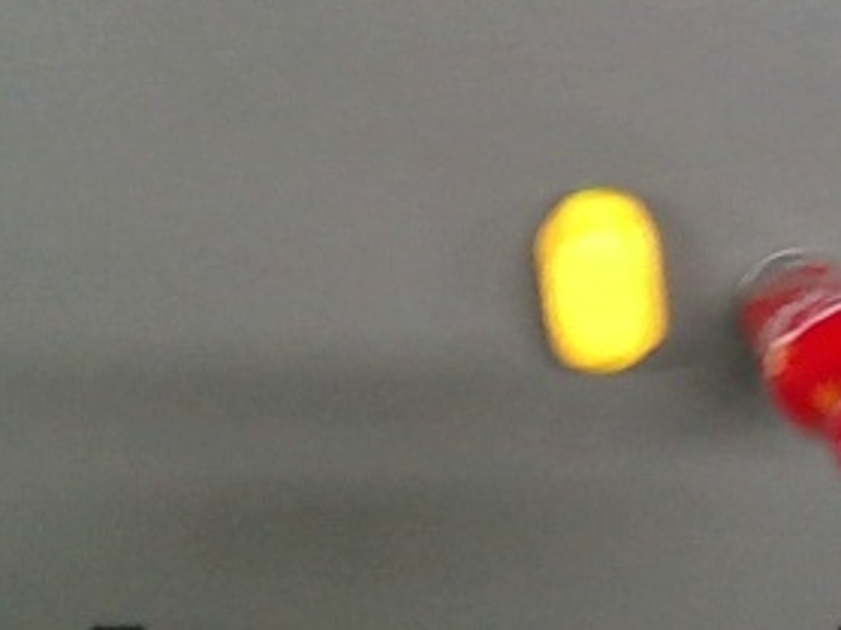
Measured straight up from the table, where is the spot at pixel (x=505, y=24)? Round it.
0 inches.

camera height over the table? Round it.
20 inches.

